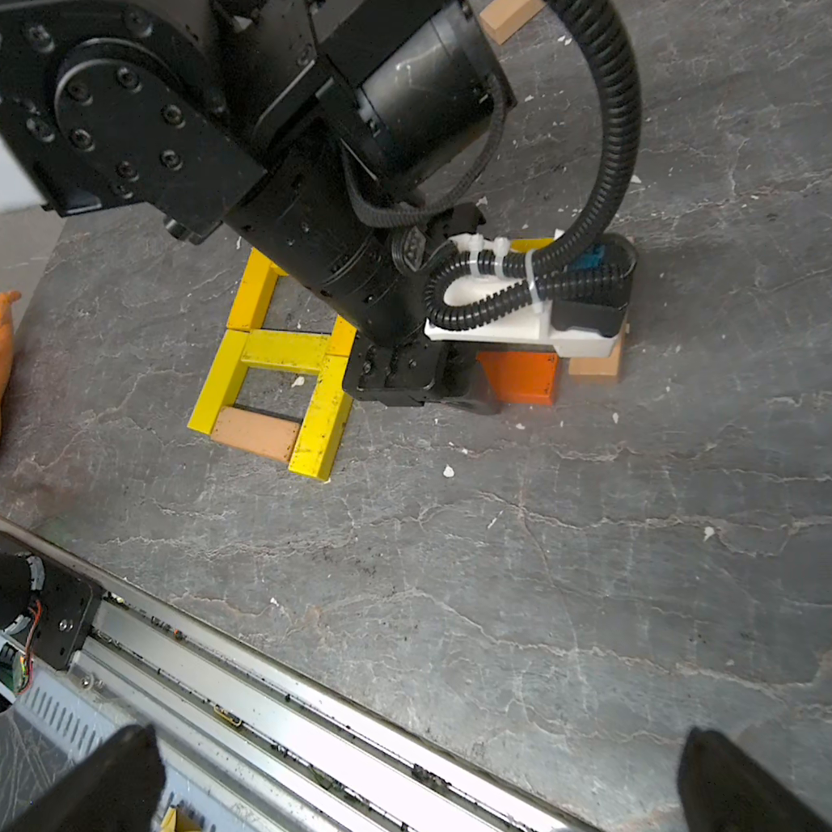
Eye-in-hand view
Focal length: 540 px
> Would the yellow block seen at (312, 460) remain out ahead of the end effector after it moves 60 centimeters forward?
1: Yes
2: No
2
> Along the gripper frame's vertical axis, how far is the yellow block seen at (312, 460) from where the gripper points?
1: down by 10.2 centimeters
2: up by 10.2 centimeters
1
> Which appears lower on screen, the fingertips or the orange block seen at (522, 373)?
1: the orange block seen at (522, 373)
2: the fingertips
2
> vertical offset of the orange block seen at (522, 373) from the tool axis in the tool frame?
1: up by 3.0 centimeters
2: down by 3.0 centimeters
2
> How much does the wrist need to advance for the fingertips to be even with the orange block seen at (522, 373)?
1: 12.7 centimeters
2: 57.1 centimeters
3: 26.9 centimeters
3
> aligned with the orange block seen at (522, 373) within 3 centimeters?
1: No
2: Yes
1
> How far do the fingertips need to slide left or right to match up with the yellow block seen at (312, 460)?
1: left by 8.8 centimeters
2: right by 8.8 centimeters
1
